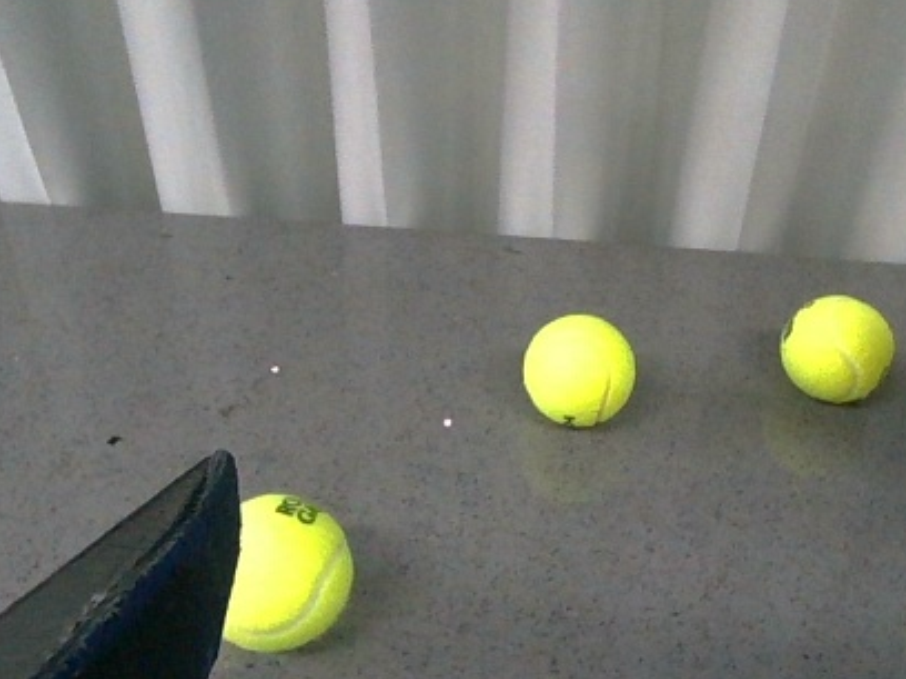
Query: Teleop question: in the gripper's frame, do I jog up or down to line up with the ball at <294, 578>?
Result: It's down.
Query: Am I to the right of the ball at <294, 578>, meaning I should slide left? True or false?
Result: True.
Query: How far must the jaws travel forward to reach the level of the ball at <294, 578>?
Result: Estimated 18.3 centimeters.
